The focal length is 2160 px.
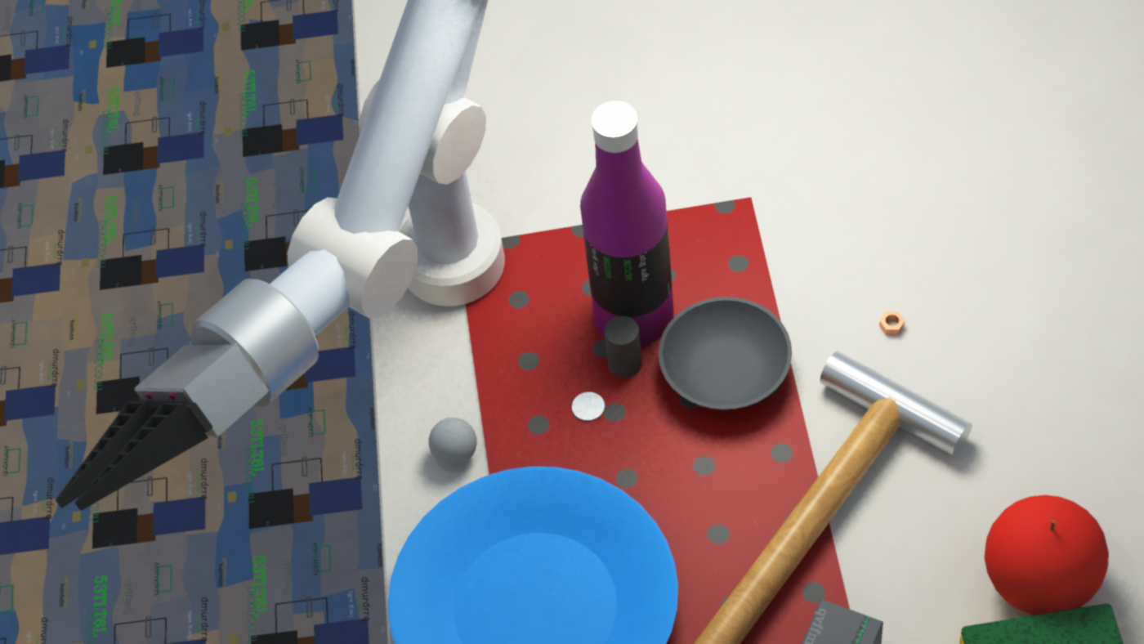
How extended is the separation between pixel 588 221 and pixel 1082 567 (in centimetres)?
40.4

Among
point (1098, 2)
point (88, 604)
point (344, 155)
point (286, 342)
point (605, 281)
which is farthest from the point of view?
point (344, 155)

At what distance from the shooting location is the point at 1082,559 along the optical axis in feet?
4.60

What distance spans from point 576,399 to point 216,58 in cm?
153.1

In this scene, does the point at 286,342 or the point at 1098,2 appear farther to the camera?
the point at 1098,2

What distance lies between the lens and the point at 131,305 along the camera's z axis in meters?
2.74

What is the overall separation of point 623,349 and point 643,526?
136 mm

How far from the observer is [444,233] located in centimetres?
157.8

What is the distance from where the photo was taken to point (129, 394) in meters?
2.67

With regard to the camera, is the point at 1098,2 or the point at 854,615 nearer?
the point at 854,615

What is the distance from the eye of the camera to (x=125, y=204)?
2.83 meters

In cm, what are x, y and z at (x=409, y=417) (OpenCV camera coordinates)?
(-11.9, 7.0, 158.2)

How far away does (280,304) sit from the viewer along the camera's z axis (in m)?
1.41

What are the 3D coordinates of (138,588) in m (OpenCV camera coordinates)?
(-0.506, 0.311, 2.516)

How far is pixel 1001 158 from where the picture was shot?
166.9 cm

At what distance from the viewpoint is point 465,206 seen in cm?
157.0

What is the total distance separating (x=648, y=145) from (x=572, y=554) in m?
0.37
